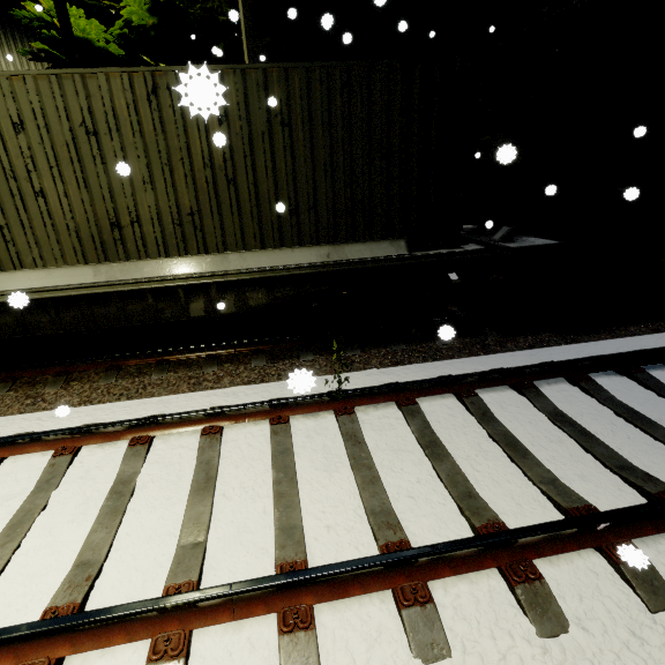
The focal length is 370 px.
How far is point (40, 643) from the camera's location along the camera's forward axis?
2.21m

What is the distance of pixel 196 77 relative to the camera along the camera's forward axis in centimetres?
137

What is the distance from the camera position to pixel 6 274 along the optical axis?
16.4 feet

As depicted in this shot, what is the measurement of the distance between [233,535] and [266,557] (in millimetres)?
361

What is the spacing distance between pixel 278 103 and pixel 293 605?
17.9 feet

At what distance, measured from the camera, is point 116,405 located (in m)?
5.11

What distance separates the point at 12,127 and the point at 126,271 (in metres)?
2.15

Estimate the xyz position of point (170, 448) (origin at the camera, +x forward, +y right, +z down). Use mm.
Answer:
(3990, -1765, 1252)

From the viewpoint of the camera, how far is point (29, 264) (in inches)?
200

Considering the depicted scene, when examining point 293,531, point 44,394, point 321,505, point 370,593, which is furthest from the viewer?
point 44,394

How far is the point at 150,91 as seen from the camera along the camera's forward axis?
14.9ft

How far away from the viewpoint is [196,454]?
3.90 meters

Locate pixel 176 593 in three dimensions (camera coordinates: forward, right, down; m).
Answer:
(2.34, -0.98, 1.63)

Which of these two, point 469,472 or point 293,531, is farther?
point 469,472

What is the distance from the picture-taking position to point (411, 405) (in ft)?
14.5

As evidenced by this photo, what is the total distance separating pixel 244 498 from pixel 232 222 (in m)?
3.74

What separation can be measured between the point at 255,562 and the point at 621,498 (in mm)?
3036

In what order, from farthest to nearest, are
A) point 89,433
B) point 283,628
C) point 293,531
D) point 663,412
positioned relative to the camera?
point 663,412 → point 89,433 → point 293,531 → point 283,628

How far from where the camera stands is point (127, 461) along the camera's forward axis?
3.78 m

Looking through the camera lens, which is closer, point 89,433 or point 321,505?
point 321,505

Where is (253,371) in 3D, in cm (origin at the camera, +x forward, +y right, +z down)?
(575, -125, 60)

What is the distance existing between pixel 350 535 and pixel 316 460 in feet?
3.02

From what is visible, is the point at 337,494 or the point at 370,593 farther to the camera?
the point at 337,494
